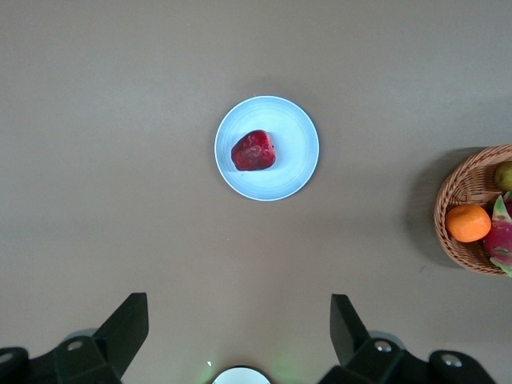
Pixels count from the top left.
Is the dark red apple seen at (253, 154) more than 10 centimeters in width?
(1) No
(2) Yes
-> (1)
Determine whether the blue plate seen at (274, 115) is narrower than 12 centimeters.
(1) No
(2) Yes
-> (1)
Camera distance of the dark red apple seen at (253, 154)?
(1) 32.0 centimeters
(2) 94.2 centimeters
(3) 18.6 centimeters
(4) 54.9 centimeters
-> (4)
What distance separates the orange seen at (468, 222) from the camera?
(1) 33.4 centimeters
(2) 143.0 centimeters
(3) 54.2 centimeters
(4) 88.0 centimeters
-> (3)
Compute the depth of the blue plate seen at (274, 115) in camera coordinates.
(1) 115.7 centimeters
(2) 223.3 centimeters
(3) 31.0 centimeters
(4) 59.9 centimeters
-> (4)
